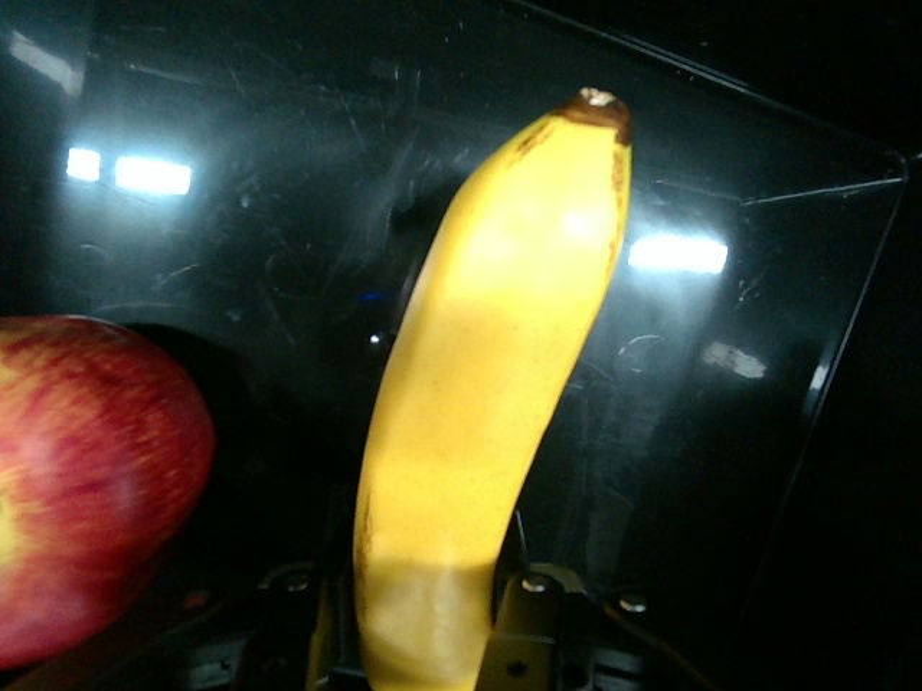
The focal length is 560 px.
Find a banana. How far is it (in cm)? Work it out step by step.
Location: (484, 418)
Edge pixels: (389, 358), (552, 413)
Size in the image = sqrt((552 - 389)^2 + (413 - 358)^2) = 172 px
True size ≈ 3.5 cm
Depth = focal length * true size / size in the image = 560 * 3.5 / 172 = 11.4 cm
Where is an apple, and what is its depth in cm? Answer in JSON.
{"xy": [87, 484], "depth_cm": 10.7}
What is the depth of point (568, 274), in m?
0.101
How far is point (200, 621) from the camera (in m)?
0.104
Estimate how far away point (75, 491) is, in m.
0.106
